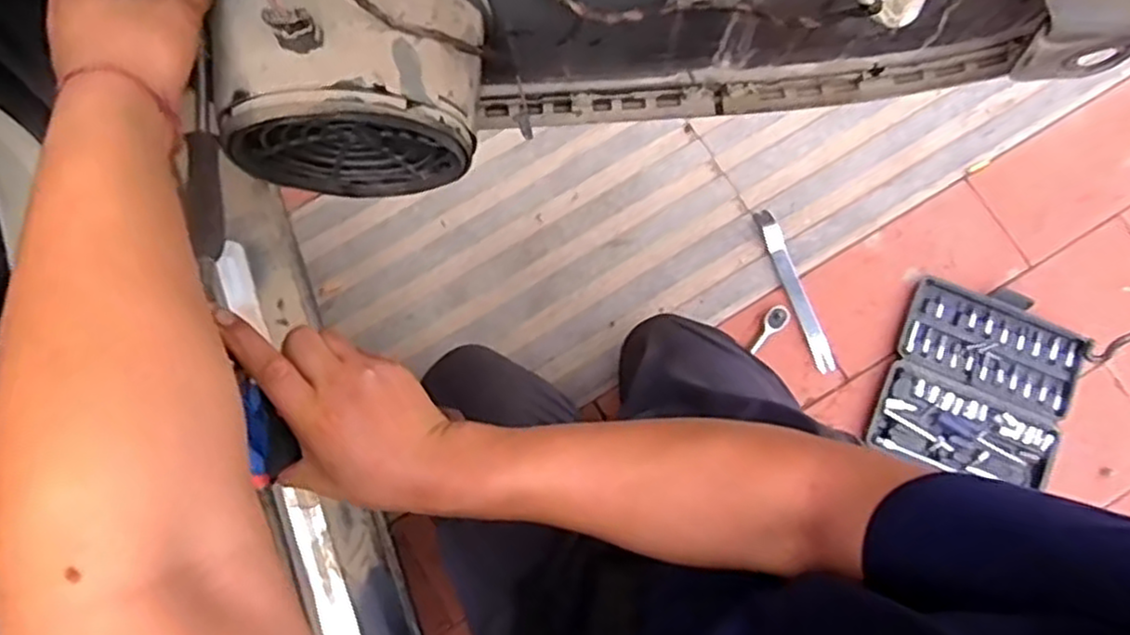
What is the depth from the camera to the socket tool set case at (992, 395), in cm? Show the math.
Edge pixels: (894, 351), (1069, 409)
Real span across the view ~ 24.5 cm
Span in the image = sqrt((1069 - 894)**2 + (409 - 351)**2) = 184 px
Focal length ~ 730 px
Distance = focal length * real span / span in the image = 730 * 24.5 / 184 = 97.2 cm
